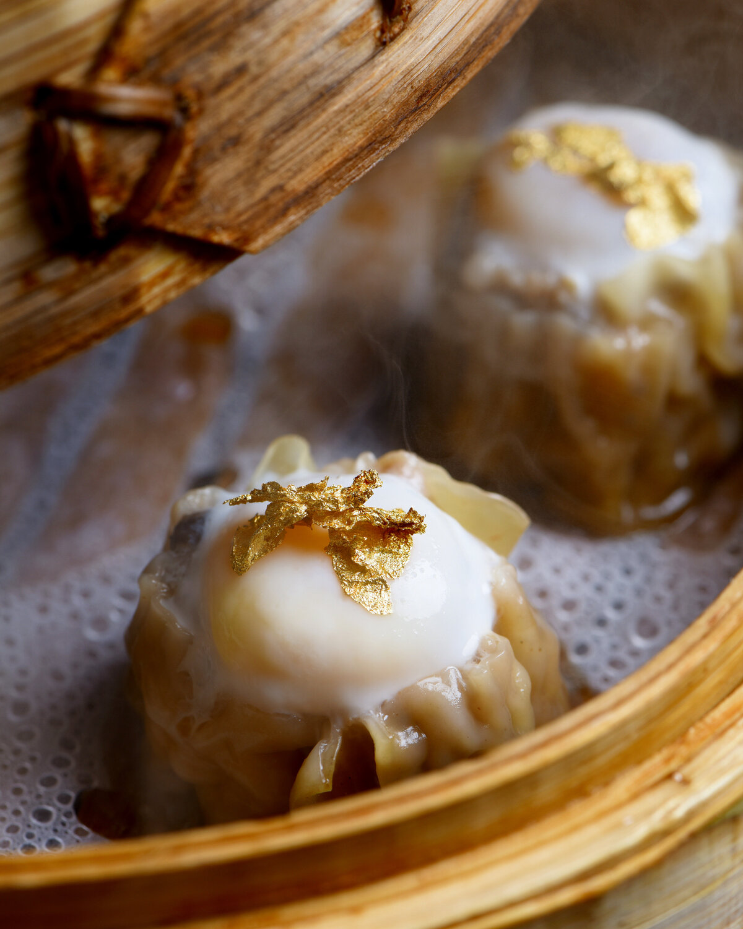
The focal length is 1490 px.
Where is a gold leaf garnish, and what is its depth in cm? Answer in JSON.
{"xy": [346, 525], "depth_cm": 16.0}
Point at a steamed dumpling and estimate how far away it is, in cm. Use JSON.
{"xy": [332, 658], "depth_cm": 15.8}
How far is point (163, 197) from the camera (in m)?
0.145
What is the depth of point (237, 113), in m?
0.145
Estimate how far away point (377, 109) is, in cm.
15.3
